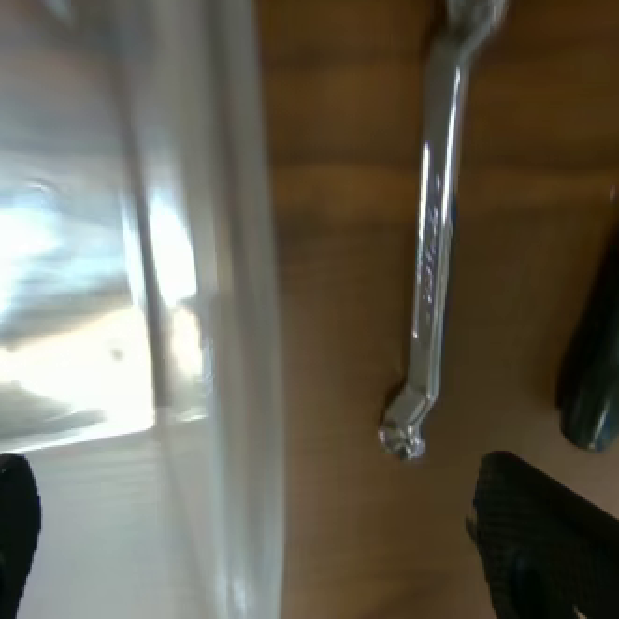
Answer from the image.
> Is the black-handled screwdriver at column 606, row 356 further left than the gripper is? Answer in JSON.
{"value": false}
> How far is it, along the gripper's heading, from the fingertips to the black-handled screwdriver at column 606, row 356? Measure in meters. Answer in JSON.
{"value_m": 0.101}
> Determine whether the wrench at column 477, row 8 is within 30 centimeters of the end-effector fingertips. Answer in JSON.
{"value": true}
